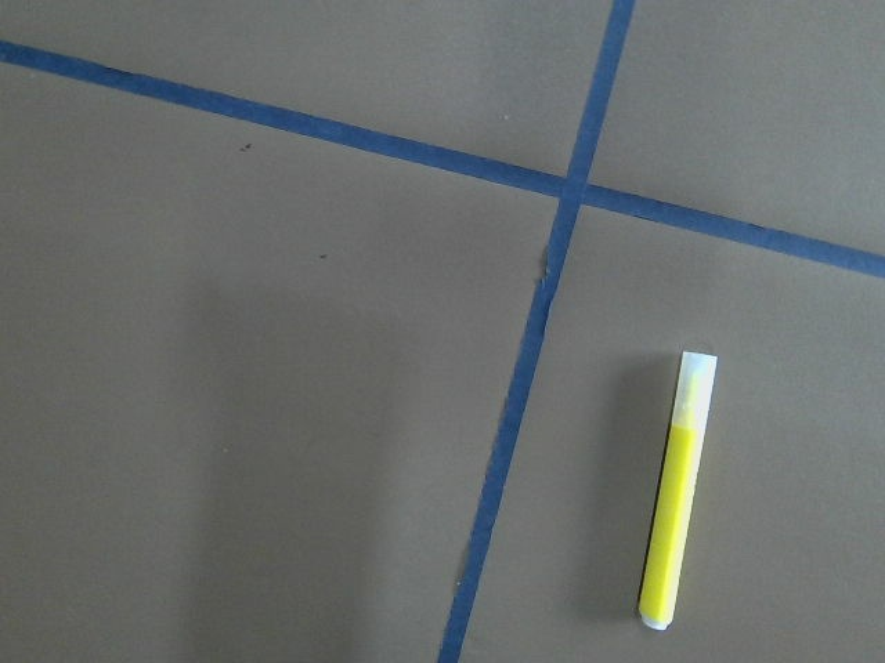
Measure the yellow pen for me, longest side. 0.133 m, roughly.
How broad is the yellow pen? Something like 0.016 m.
